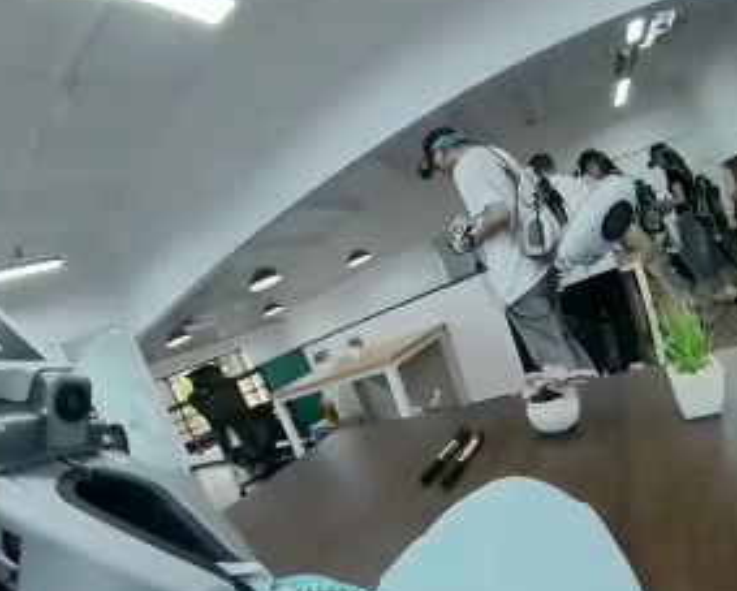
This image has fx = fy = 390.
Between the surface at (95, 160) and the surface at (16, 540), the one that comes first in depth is the surface at (16, 540).
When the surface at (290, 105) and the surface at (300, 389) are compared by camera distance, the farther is the surface at (290, 105).
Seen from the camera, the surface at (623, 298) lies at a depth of 234 centimeters.
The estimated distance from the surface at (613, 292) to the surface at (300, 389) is 205 centimeters.
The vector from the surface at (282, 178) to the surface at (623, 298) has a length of 271 centimeters.
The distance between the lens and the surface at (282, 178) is 342 centimeters.
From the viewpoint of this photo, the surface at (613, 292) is 237 centimeters away.
